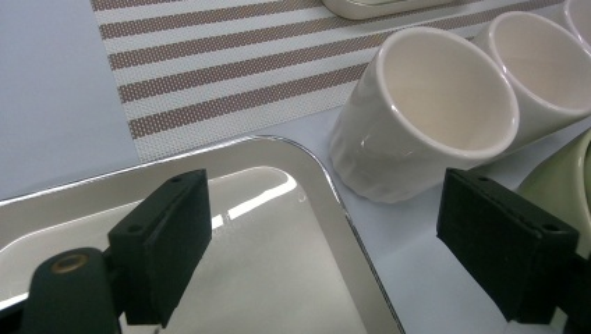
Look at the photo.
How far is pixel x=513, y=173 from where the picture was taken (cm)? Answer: 20.0 cm.
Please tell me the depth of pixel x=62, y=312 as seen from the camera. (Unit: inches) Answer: 1.9 in.
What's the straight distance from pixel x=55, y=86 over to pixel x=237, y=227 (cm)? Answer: 12.0 cm.
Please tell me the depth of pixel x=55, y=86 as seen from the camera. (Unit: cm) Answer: 15.5 cm.
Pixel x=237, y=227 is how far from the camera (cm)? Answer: 14.4 cm.
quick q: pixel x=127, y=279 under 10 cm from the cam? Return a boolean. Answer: True
